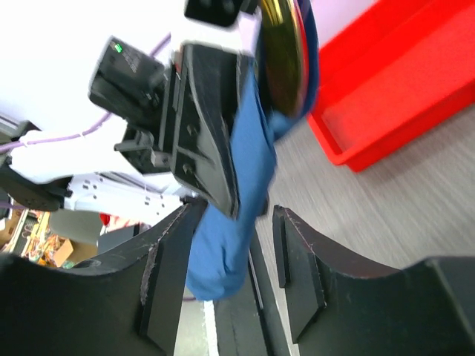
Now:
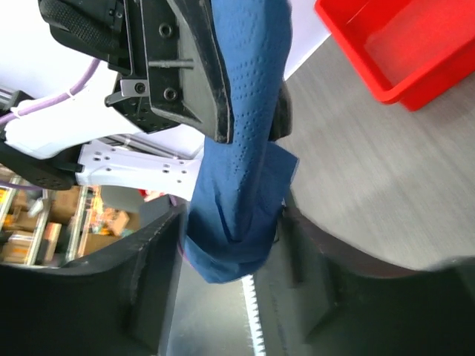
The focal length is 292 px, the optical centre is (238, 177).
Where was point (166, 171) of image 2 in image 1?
[147, 203]
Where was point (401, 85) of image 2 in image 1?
[349, 153]
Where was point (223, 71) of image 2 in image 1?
moved
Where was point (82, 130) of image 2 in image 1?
[90, 159]
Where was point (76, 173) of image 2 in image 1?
[65, 198]
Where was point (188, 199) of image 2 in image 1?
hidden
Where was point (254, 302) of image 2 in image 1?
[214, 332]
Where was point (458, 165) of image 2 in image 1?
[387, 217]
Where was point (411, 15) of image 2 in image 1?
[357, 100]
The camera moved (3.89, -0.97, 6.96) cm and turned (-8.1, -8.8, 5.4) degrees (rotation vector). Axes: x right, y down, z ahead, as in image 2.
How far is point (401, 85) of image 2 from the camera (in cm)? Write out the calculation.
Match in image 1: (349, 153)
Lens distortion: small
Without the rotation = (349, 153) rotated by (8.1, 8.8, -5.4) degrees = (403, 93)
Shift in y = 93 - 85 = 8 px, too small to triangulate
Depth by eye ≈ 34.3 cm
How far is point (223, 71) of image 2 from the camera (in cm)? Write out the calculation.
Match in image 1: it moved, so can't triangulate
Depth by eye ≈ 9.4 cm
